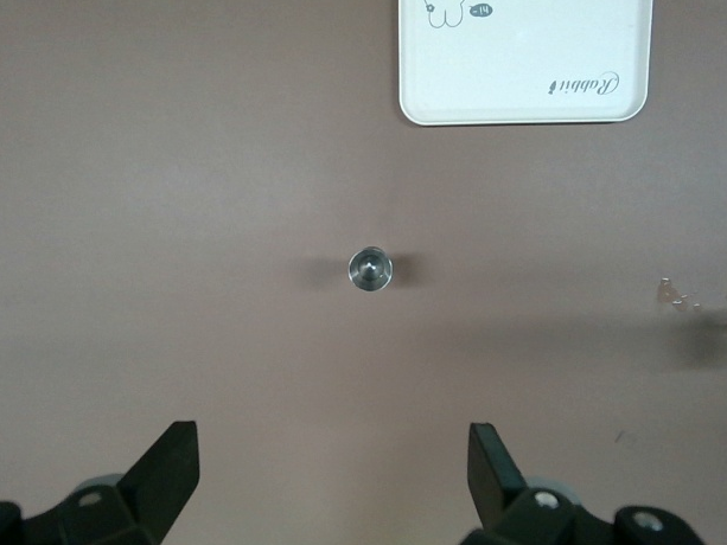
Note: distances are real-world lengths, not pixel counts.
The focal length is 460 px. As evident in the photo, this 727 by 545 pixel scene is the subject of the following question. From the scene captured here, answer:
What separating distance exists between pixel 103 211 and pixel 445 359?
50.5cm

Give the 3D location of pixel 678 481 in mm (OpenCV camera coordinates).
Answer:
(440, 292, 634)

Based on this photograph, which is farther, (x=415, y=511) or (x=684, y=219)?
(x=415, y=511)

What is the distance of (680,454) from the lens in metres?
0.630

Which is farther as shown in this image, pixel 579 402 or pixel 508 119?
pixel 579 402

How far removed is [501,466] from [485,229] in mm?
511

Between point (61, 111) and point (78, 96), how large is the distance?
3.2cm

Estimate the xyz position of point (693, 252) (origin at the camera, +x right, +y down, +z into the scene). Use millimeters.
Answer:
(433, -26, 600)

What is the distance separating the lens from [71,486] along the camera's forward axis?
66.4cm

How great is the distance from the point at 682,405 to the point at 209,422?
65.7cm

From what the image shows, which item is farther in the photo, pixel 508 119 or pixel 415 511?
pixel 415 511

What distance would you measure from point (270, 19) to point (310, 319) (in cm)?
39.1

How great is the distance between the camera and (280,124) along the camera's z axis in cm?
59.8

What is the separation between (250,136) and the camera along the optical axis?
1.971 feet

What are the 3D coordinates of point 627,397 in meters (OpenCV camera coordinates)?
(0.362, 0.171, 0.624)

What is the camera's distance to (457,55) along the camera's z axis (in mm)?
580

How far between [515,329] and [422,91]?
0.335 m

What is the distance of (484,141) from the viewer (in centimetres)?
59.2

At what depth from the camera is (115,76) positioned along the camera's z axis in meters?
0.597

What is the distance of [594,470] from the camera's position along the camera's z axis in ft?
2.089

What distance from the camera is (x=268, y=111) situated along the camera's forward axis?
59.7cm
